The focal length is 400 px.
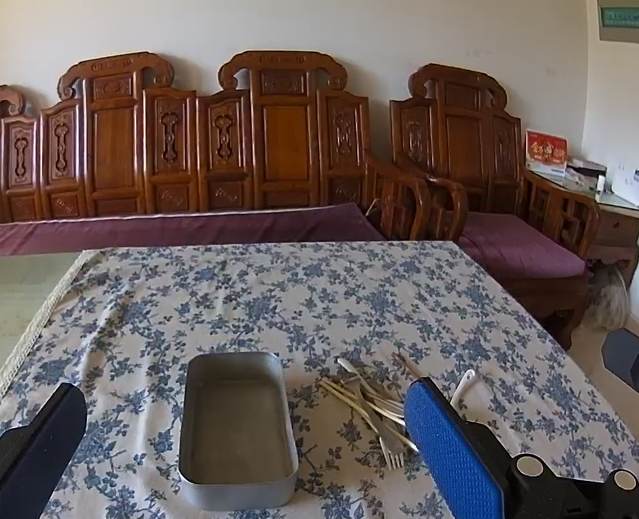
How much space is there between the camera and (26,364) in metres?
0.485

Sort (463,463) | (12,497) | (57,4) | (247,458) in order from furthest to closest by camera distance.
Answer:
1. (57,4)
2. (247,458)
3. (463,463)
4. (12,497)

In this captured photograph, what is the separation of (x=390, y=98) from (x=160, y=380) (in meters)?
1.511

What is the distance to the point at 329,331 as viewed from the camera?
65.9 cm

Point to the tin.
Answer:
(239, 438)

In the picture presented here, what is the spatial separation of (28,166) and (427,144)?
5.745 feet

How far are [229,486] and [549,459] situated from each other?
41.2cm

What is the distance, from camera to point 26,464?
0.063m

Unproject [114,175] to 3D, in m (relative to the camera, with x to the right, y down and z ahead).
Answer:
(-0.821, -0.352, 1.433)

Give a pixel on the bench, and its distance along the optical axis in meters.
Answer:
(226, 225), 1.381 meters

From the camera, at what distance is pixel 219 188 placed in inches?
60.05

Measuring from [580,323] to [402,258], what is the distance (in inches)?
44.10

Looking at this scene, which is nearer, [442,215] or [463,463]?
[463,463]

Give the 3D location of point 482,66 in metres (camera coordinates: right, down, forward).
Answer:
(0.811, -0.901, 1.618)

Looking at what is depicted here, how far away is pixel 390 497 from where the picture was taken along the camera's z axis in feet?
1.240

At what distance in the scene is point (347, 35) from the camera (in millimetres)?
1487

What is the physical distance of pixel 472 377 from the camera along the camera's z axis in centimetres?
55.5

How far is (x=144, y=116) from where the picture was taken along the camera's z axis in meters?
1.406

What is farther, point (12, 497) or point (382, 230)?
point (382, 230)
